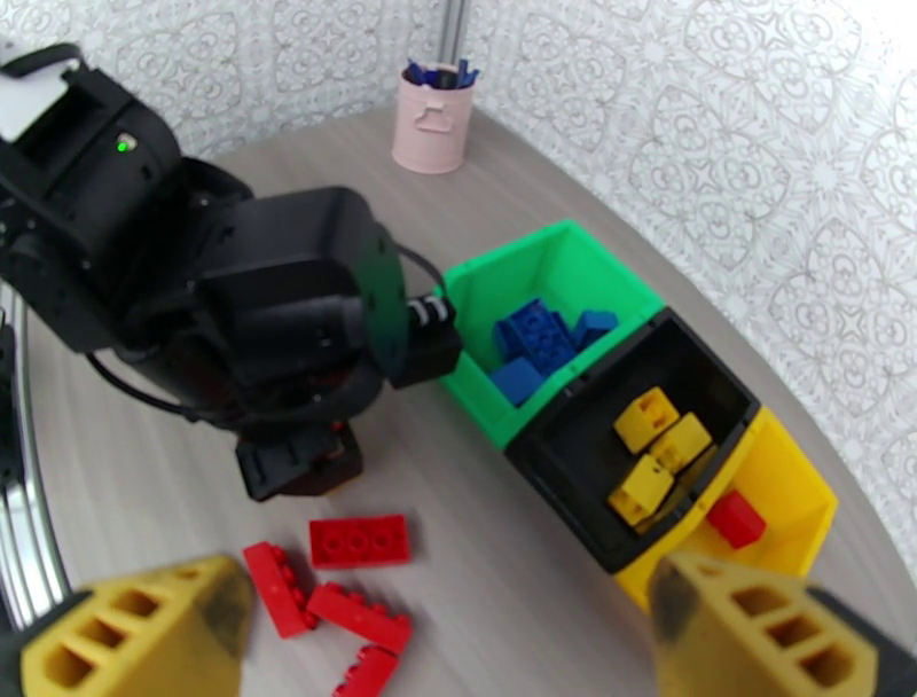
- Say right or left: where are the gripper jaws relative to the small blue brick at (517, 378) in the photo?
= left
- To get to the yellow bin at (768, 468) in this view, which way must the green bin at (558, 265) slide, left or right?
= right
